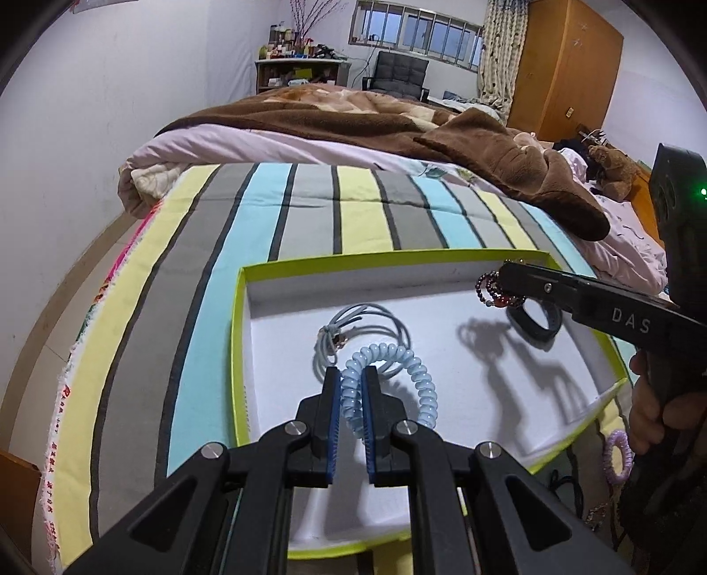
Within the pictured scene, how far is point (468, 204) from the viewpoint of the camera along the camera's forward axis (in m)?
0.309

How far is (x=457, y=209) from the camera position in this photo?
0.293 metres

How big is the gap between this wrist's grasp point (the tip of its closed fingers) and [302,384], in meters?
0.030

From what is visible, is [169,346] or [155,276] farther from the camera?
[155,276]

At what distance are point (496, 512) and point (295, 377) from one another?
0.403ft

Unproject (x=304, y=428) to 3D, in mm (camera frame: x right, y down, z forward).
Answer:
(-13, 37, 75)

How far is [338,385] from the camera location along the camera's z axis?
4.14 inches

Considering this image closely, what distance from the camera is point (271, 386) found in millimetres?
140

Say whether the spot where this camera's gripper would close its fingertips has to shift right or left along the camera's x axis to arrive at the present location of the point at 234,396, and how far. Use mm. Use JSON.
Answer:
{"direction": "left", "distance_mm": 48}

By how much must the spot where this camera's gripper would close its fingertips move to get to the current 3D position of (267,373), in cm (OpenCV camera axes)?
(-4.5, 0.4, 1.4)

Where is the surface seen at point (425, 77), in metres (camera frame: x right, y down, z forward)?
(0.682, -2.030, 1.721)

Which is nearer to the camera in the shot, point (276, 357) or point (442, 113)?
point (276, 357)

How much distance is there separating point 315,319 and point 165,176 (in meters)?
0.509

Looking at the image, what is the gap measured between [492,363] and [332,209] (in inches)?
7.80

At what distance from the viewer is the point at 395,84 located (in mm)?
1748

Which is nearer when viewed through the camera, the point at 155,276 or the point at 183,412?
the point at 183,412

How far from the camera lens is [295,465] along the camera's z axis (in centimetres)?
6.3

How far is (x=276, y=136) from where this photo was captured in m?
0.456

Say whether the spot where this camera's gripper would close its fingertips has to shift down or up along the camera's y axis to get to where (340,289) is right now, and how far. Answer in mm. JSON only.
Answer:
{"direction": "up", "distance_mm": 45}

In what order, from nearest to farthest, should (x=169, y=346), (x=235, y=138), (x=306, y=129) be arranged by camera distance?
(x=169, y=346), (x=235, y=138), (x=306, y=129)

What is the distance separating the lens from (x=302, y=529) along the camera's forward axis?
0.093 m

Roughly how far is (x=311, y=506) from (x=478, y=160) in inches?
26.93

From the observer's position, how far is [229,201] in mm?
248

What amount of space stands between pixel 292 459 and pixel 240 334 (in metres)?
0.082

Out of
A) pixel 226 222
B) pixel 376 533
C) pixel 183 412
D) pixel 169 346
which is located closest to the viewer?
pixel 376 533

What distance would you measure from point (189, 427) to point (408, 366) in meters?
0.122

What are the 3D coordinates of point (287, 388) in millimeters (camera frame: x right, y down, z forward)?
(-33, 46, 141)
